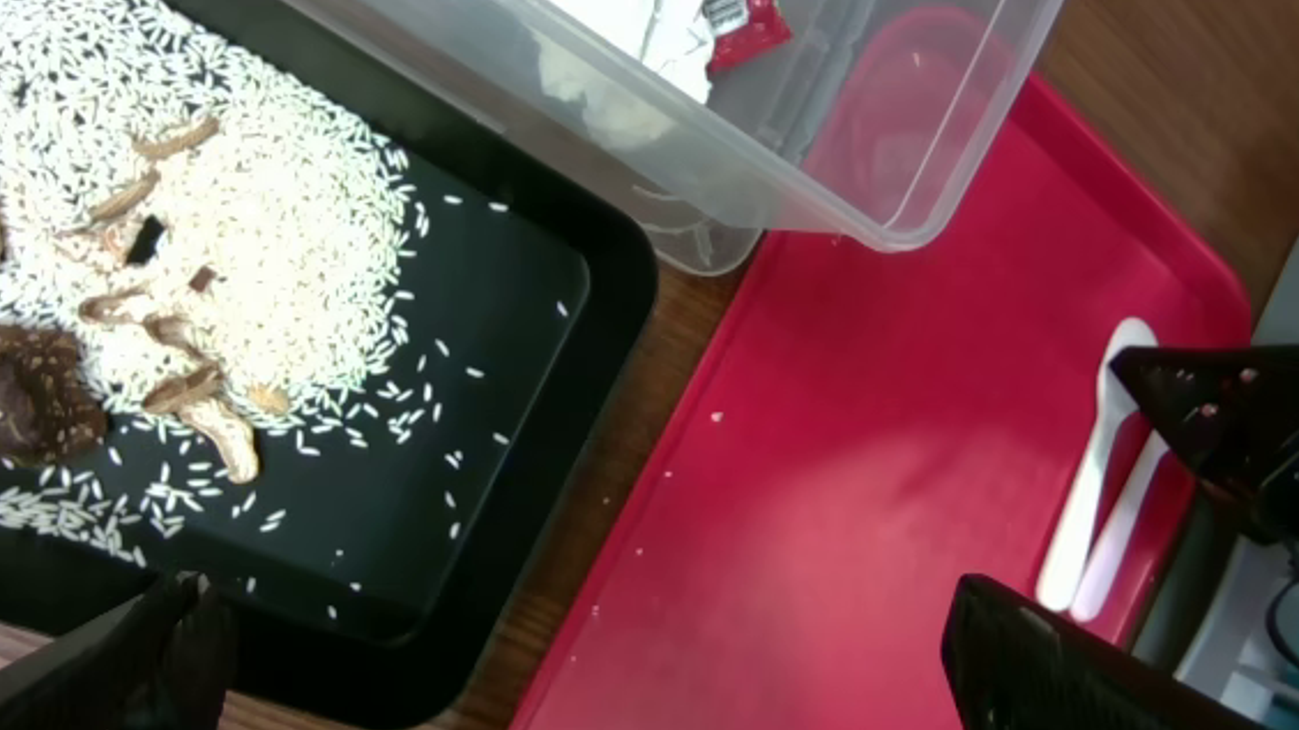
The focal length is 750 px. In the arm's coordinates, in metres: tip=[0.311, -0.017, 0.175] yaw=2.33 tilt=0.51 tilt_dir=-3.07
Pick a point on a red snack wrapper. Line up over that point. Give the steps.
Red snack wrapper: at (749, 26)
Going straight down, the gripper lands at: (413, 409)
Gap right in the picture ≈ 0.125 m
Gap up in the picture ≈ 0.146 m
Picture right, in the arm's axes = (cos(yaw), sin(yaw)) = (cos(2.33), sin(2.33)) = (-0.688, 0.725)
Picture up, in the arm's axes = (-sin(yaw), cos(yaw)) = (-0.725, -0.688)
Move = gap right × picture right + gap up × picture up = 0.125 × (-0.688, 0.725) + 0.146 × (-0.725, -0.688) = (-0.192, -0.010) m
New position = tip + move = (0.311, -0.017) + (-0.192, -0.010) = (0.119, -0.027) m
Distance to move = √((-0.192)² + (-0.010)²) = 0.192 m
Already lined up (within 0.02 m)? 0.192 ≥ 0.02, so no
